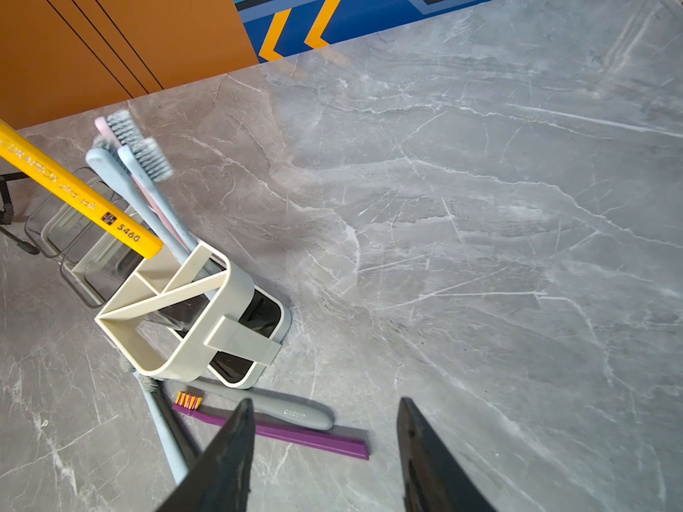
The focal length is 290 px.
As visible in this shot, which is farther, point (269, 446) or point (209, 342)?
point (269, 446)

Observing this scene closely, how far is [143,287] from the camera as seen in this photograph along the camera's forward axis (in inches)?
7.64

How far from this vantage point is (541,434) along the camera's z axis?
0.693 feet

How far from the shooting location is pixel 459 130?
0.335 meters

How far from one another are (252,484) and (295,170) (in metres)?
0.301

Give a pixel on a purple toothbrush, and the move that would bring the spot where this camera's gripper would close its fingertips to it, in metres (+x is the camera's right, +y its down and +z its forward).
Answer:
[302,436], offset (-0.026, 0.085, 0.133)

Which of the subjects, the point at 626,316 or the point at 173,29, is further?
the point at 173,29

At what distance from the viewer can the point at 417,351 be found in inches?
9.73

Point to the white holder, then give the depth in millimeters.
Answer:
(191, 354), 175 millimeters

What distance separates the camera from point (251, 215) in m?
0.344

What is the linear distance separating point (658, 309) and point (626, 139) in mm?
160

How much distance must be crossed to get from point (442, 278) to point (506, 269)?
5.4 centimetres

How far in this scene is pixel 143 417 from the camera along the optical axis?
26.7cm

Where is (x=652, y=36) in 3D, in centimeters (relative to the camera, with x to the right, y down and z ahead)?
(34.6, -22.9, 33.6)

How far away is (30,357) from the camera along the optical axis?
32.2cm

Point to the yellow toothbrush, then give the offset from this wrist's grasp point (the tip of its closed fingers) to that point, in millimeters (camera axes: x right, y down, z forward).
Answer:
[57, 181], offset (-135, -83, 37)

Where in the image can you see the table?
(501,222)

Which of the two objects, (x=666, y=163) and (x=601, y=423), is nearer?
(x=601, y=423)

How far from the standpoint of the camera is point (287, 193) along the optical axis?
13.67 inches

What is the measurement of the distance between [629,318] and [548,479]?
0.127 m

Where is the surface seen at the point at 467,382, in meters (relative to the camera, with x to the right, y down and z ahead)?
(0.097, 0.092, 0.232)
